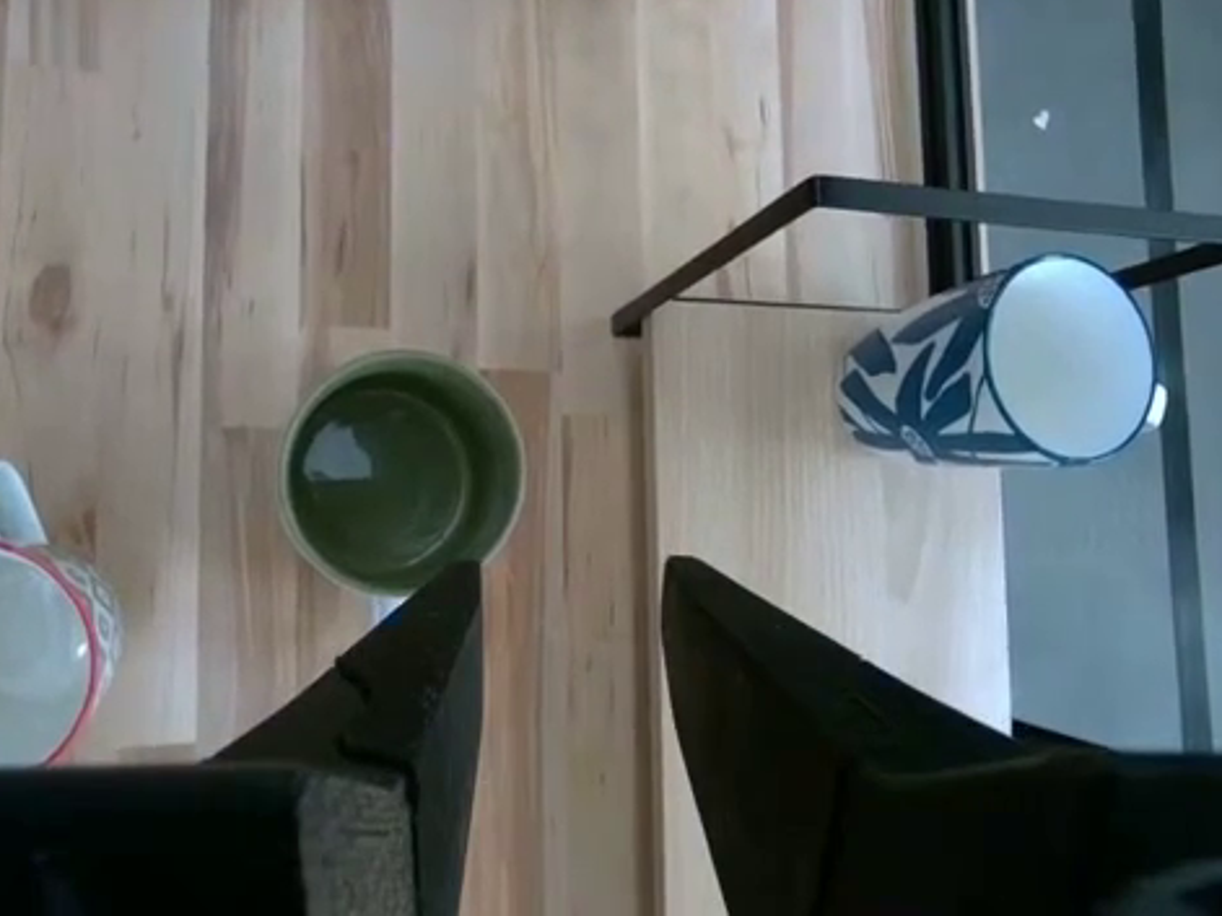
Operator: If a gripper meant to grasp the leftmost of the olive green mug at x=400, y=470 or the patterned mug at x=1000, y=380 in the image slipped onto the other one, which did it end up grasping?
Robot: The patterned mug
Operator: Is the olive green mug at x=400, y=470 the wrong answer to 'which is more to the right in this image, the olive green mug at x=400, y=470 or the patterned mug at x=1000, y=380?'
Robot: Yes
